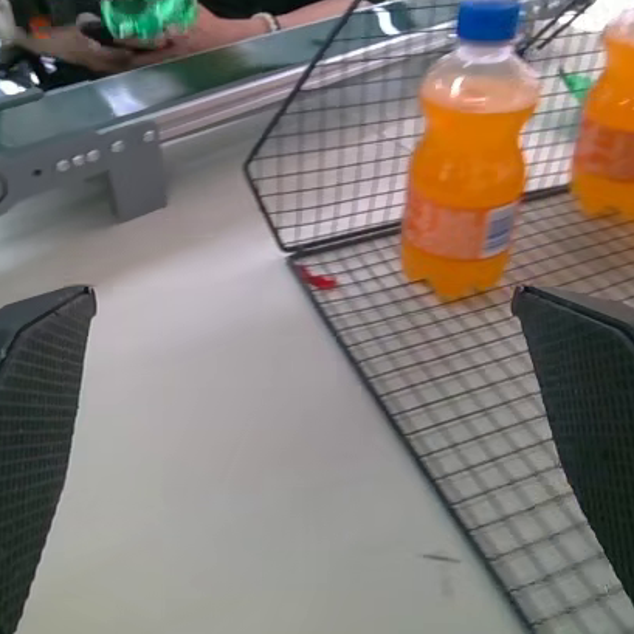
Does a 9.2 centimeters opening suffice to grasp the orange bottles across its width? yes
Okay, and how long is the orange bottles (centimetres)? Digits only. 15.7
